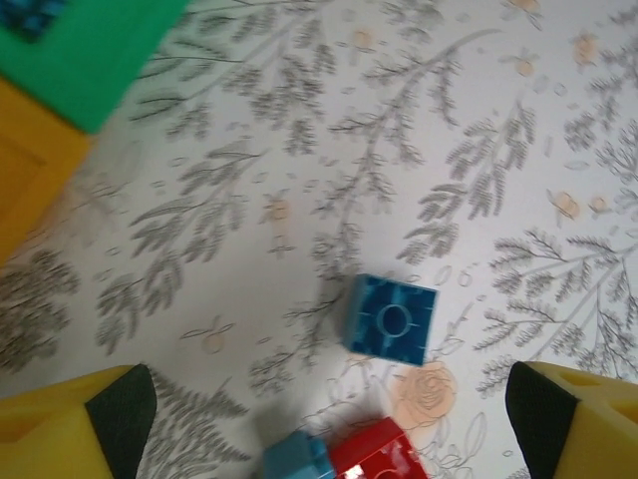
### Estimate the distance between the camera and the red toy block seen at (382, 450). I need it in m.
0.152 meters.

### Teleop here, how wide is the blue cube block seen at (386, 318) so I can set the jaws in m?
0.033 meters.

